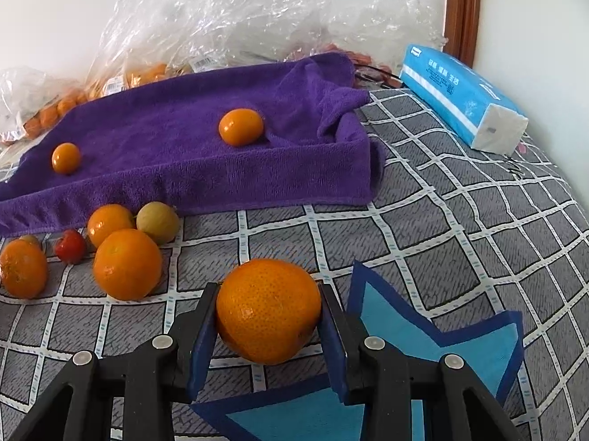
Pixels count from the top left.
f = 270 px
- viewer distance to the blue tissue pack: 0.201 m
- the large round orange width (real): 0.038 m
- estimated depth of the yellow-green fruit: 0.151 m
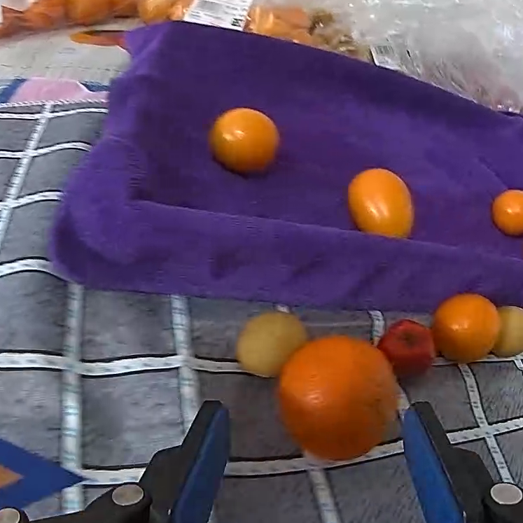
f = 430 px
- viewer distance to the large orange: 0.126 m
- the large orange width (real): 0.039 m
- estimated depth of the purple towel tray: 0.166 m
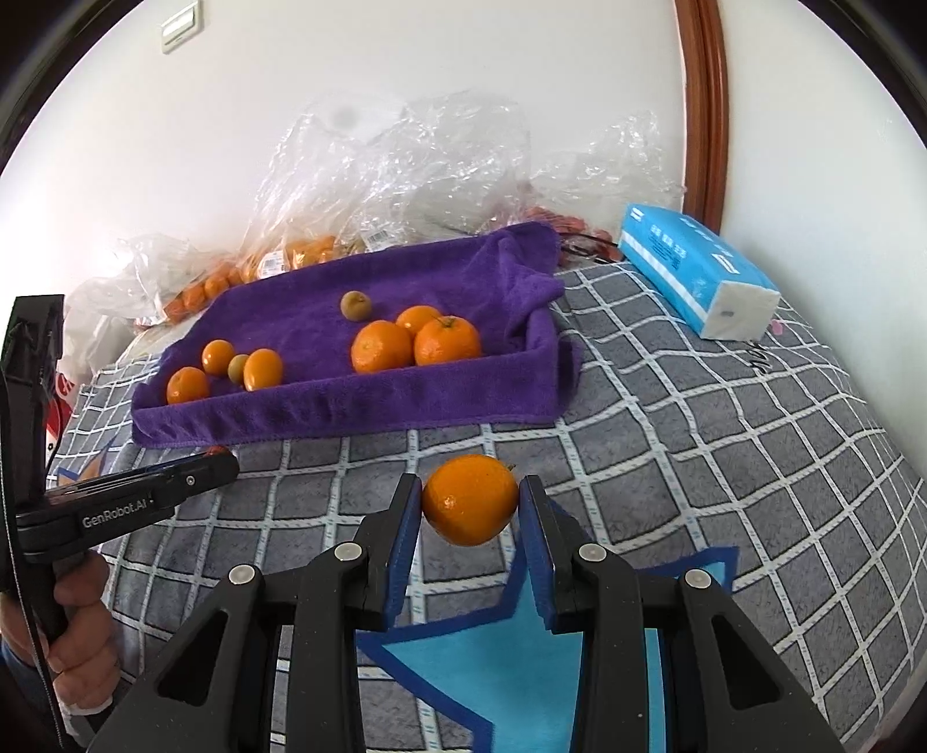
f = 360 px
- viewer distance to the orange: 0.109 m
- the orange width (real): 0.032 m
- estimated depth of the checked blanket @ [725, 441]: 0.166 m
